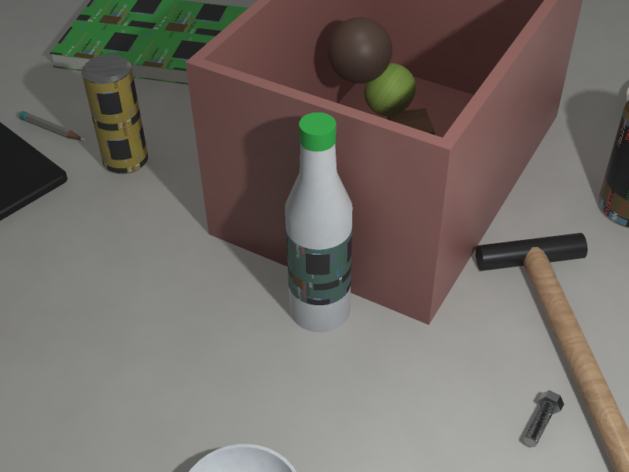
Which is farther out, the book located at (144, 35) or the bottle located at (318, 231)? Use a full sentence.
Seen from the camera, of the book located at (144, 35) and the bottle located at (318, 231) the further one is the book.
Estimate the distance from the camera to the hammer located at (565, 328). Round it. Use a full sentence.
In camera coordinates, the hammer located at (565, 328) has a depth of 33 in.
how far away is the pencil located at (49, 126) from the camera in this shot
Round it. Use a full sentence.
The pencil located at (49, 126) has a depth from the camera of 43 in.
Would you say the surface at (234, 127) or the surface at (611, 130) is farther from the camera? Use a full sentence.
In terms of distance to the camera, between the surface at (234, 127) and the surface at (611, 130) the larger belongs to the surface at (611, 130).
distance camera the surface at (305, 222)
Round it. Use a full sentence.
The distance between the lens and the surface at (305, 222) is 30 in.
Which is farther from the spot the photo was taken from, the surface at (443, 49) or the surface at (486, 135)? Use a full sentence.
As for the surface at (443, 49) and the surface at (486, 135), the farther away is the surface at (443, 49).
Less than 20 in from the camera: is that where the surface at (358, 448) is? (Y/N)
N
